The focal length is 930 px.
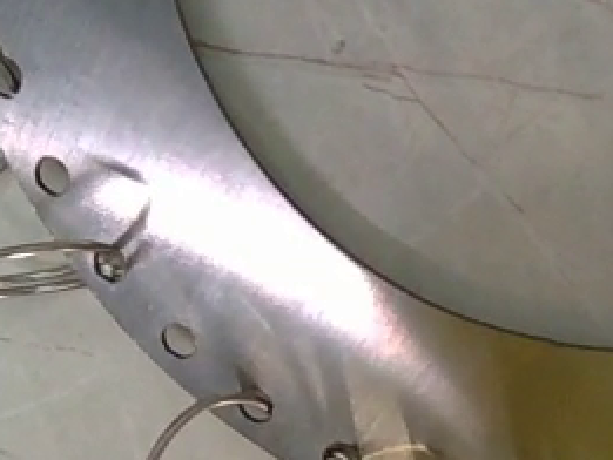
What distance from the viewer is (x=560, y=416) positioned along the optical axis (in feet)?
0.309

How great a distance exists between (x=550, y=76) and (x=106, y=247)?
52mm

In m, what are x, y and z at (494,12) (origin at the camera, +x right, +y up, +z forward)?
(0.018, 0.020, 0.086)

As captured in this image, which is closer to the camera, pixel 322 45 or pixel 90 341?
pixel 322 45

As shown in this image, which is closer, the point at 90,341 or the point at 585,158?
the point at 585,158

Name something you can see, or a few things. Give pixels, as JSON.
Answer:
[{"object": "keyring", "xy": [111, 264]}]

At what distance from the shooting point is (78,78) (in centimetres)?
10.4

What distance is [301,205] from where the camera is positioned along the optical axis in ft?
0.325

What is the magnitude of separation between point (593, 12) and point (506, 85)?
0.010 m

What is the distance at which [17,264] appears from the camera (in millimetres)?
115

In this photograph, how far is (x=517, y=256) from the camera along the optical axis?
9.2cm

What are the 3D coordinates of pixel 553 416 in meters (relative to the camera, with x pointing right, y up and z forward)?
(0.026, -0.020, 0.095)

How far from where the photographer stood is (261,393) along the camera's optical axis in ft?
0.346

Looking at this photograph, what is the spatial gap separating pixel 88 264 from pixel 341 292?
30 millimetres

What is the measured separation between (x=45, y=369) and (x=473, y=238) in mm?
58

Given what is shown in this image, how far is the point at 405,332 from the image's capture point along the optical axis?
3.87 inches

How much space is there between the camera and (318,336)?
0.331ft
